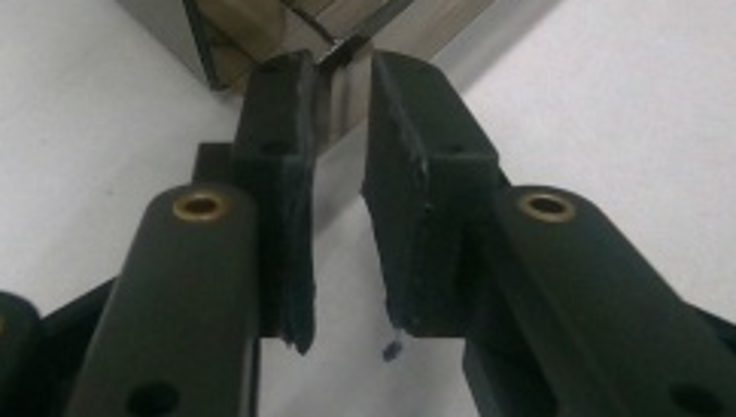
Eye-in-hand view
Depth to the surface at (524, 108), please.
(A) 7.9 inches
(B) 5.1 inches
B
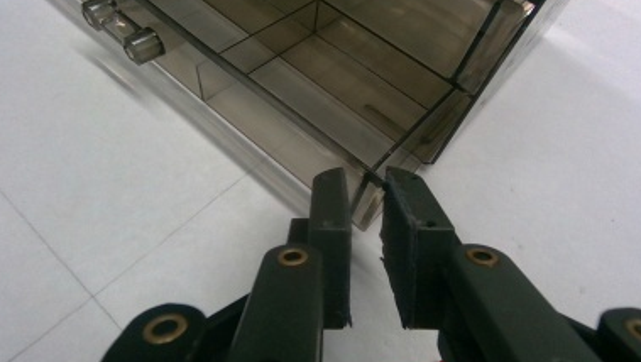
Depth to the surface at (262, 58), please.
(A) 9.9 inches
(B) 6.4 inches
B
